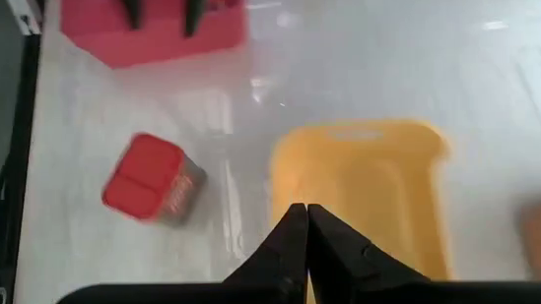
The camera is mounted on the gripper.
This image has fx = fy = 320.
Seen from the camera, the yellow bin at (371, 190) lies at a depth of 0.316 meters.
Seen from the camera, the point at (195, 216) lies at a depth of 0.321 meters.
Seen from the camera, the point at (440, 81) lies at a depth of 0.354 meters.
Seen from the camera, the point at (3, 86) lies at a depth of 0.379 meters.
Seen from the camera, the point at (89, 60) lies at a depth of 0.388 meters.
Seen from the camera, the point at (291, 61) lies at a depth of 0.372 meters.
